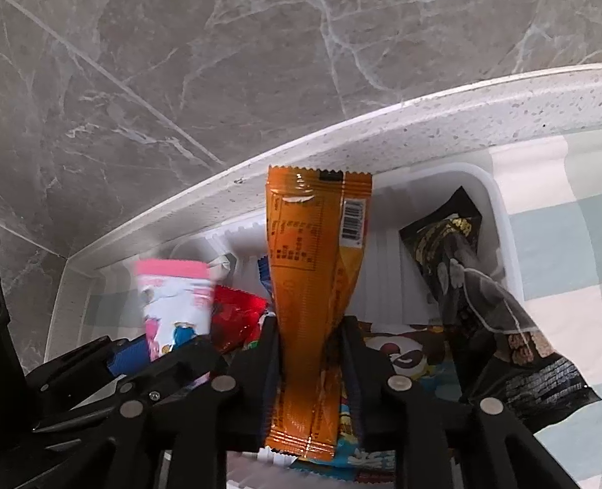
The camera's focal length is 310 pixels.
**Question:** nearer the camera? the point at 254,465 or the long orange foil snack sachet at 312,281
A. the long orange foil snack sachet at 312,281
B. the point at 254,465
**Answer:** A

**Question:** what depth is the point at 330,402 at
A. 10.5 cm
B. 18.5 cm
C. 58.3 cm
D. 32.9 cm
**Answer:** A

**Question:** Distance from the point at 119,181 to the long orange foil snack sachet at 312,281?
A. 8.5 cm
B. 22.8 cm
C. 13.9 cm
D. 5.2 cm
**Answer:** B

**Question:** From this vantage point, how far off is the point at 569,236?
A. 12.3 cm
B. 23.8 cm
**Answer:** A

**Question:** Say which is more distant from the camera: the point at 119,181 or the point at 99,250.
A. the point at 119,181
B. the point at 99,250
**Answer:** B

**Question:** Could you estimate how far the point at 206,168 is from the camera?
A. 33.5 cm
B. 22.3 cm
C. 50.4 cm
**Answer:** B

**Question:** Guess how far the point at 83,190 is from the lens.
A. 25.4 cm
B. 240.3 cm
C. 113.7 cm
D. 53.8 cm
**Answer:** A

